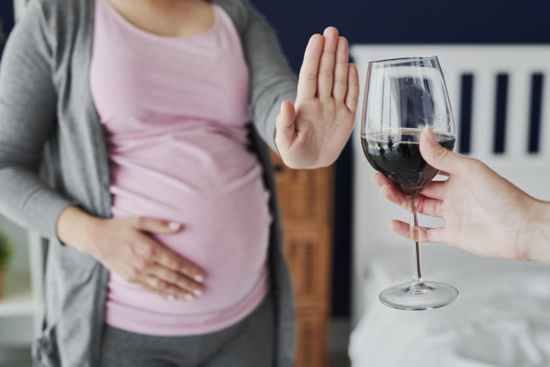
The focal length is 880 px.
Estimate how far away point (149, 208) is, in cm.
101.0
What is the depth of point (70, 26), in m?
1.006
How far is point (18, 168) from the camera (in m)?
1.020
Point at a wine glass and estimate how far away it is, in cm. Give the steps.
Position in the image: (400, 152)
Edges: (402, 59), (417, 308)
Size in the image = √((417 - 402)² + (308 - 59)²) = 249 px
Actual size ≈ 21.5 cm
Depth = focal length × actual size / size in the image = 880 × 21.5 / 249 = 76.0 cm
